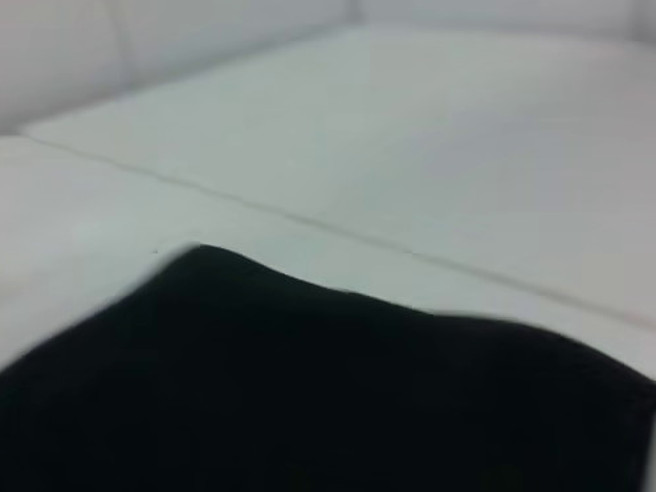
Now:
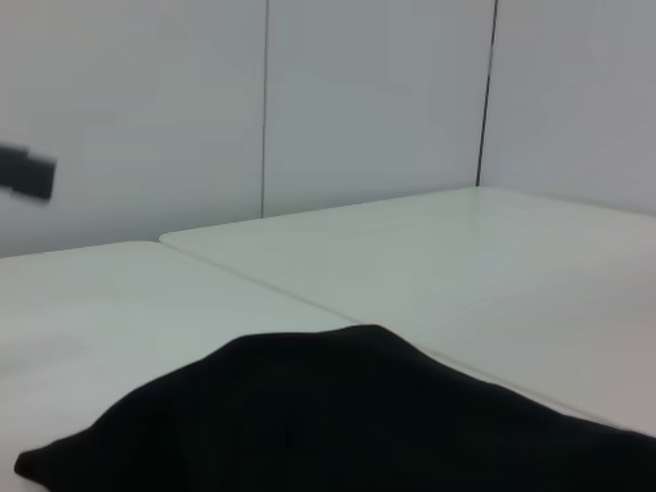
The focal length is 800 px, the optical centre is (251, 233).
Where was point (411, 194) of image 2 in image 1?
[285, 41]
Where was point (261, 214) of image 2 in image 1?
[131, 86]
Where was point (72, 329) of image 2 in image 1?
out of view
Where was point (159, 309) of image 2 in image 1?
[15, 210]
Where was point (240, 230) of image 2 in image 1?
[105, 107]
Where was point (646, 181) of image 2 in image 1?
out of view
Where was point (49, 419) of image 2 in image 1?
out of view
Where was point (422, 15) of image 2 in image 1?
out of view
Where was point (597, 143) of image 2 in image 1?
out of view
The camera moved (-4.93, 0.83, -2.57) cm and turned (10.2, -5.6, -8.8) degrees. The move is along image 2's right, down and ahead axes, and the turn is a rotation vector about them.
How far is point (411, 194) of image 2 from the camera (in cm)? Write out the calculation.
In image 1: (285, 41)
Lens distortion: small
Without the rotation = (285, 41) rotated by (-10.2, 5.6, 8.8) degrees = (380, 199)
Shift in x = 380 - 411 = -31 px
Pixels from centre = 380 - 251 = 129 px
Depth = (focal length * move right - pixels from centre * move ahead) / shift = (800 * (-4.93) - 129 * (-2.57)) / (-31) = (-3944 - (-331.53)) / (-31) = -3612.47 / (-31) = 116.5 cm
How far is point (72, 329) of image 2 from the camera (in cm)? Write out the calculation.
In image 1: out of view, so can't triangulate
Depth by eye ~ 61.8 cm
